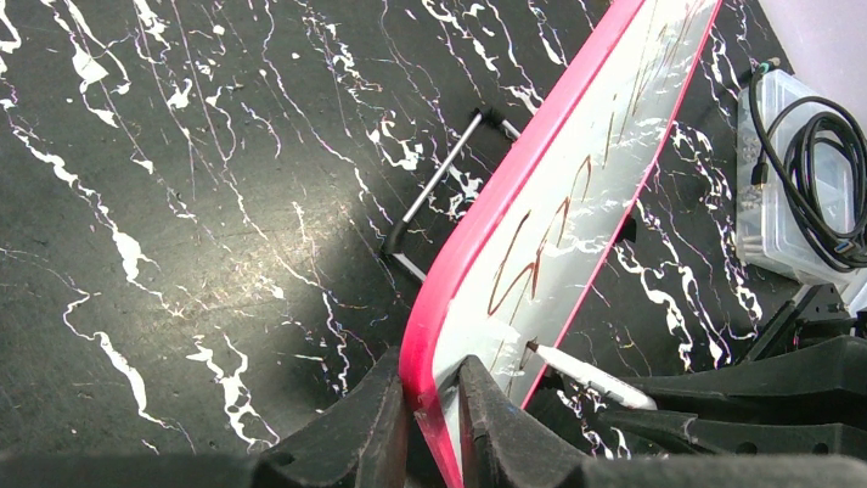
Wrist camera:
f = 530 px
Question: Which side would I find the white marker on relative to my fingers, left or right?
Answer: Right, I think.

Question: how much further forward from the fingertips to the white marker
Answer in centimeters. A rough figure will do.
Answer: Approx. 5 centimetres.

